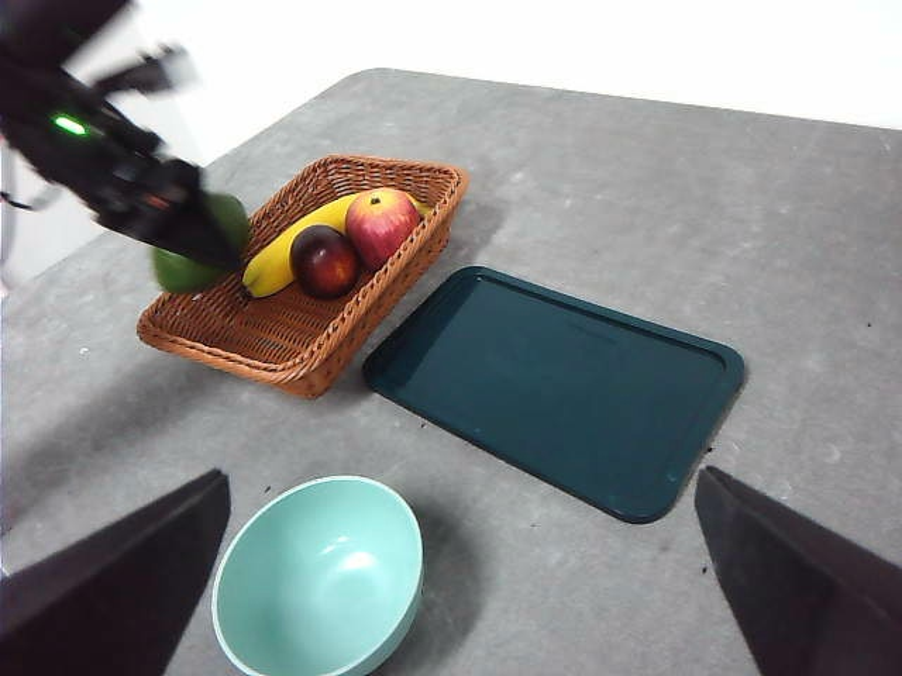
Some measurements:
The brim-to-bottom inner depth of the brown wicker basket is 2.2 inches.
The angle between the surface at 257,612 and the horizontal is 61°.
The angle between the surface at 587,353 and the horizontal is 0°.
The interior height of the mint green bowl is 1.9 inches.
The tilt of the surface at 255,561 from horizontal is 68°.
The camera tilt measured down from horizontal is 44°.
